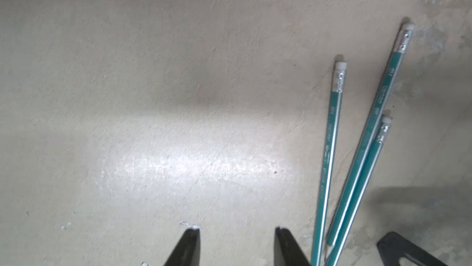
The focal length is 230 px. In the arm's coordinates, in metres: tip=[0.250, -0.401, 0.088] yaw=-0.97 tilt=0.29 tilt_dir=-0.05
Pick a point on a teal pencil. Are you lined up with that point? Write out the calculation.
Teal pencil: at (405, 34)
Going straight down, the gripper lands at: (224, 164)
Gap right in the picture ≈ 0.124 m
Gap up in the picture ≈ 0.081 m
Picture right, in the arm's axes = (cos(yaw), sin(yaw)) = (cos(-0.97), sin(-0.97)) = (0.565, -0.825)
Picture up, in the arm's axes = (-sin(yaw), cos(yaw)) = (0.825, 0.565)
Move = gap right × picture right + gap up × picture up = 0.124 × (0.565, -0.825) + 0.081 × (0.825, 0.565) = (0.137, -0.057) m
Goal = tip + move = (0.250, -0.401) + (0.137, -0.057) = (0.387, -0.458) m
Length of the move = √(0.137² + (-0.057)²) = 0.148 m
Lined up (within 0.02 m)? 0.148 ≥ 0.02, so no
